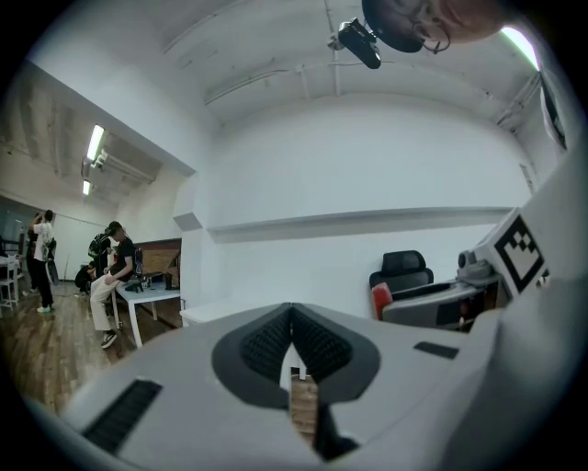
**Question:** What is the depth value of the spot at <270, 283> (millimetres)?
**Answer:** 1244 millimetres

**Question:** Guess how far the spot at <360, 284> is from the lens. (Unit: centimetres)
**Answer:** 104.6 centimetres

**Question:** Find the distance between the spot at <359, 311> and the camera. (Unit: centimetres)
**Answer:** 100.8 centimetres

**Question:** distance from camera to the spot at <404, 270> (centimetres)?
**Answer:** 85.0 centimetres

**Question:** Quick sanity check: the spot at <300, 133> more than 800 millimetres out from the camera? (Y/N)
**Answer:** Y

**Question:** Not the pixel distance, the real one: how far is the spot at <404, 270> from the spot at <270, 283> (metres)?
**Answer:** 1.124 metres

